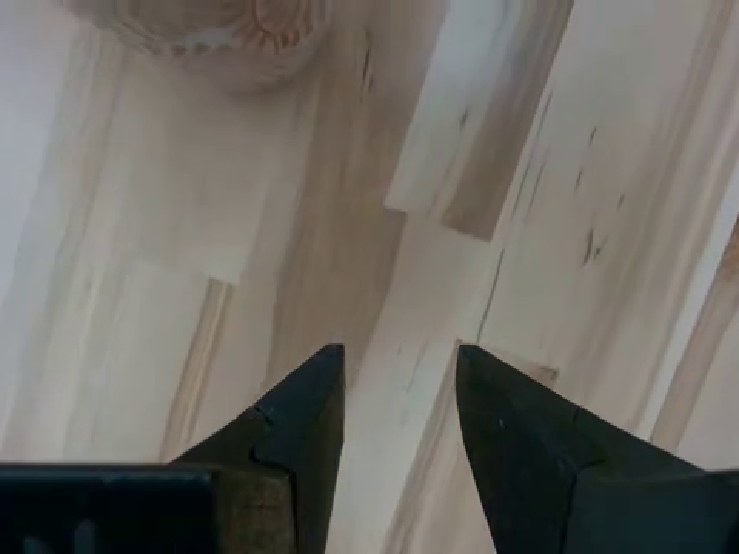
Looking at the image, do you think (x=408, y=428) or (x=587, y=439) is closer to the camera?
(x=587, y=439)

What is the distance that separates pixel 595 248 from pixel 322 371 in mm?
146

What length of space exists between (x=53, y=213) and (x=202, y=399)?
95 mm

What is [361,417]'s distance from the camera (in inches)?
7.95

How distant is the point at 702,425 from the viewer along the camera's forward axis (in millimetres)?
202

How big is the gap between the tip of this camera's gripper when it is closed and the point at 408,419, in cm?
10.0

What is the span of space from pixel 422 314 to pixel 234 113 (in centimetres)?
10.7

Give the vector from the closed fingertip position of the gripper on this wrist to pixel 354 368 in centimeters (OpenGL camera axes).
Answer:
(-1.5, -1.7, -9.0)

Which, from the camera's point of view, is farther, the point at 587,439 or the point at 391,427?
the point at 391,427

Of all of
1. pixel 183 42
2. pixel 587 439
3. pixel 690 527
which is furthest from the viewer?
pixel 183 42

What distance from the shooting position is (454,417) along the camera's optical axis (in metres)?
0.20

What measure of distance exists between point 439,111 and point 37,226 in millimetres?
164

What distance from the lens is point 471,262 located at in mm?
196

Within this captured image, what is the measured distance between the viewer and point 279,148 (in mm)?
192

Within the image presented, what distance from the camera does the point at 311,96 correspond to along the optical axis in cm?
19.0

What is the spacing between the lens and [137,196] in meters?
0.19

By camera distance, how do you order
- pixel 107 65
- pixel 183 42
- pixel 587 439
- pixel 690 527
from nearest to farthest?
pixel 690 527 → pixel 587 439 → pixel 183 42 → pixel 107 65

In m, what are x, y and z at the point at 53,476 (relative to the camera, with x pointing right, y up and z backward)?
(-0.022, -0.014, -0.034)

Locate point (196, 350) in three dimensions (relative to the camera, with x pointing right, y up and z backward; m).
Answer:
(-0.070, -0.029, -0.199)

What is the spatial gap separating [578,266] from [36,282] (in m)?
0.21

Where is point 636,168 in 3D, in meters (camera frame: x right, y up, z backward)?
(0.103, 0.042, -0.192)

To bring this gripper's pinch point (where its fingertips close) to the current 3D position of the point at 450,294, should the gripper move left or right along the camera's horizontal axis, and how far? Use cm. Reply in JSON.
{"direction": "right", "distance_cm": 2.3}

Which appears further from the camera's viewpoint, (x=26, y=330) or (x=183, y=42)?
(x=26, y=330)

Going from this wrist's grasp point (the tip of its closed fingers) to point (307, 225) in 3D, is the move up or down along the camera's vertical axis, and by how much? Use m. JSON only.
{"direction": "up", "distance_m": 0.040}

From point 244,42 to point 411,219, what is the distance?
92 mm

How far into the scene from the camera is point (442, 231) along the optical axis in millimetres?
195

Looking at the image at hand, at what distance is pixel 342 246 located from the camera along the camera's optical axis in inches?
7.69
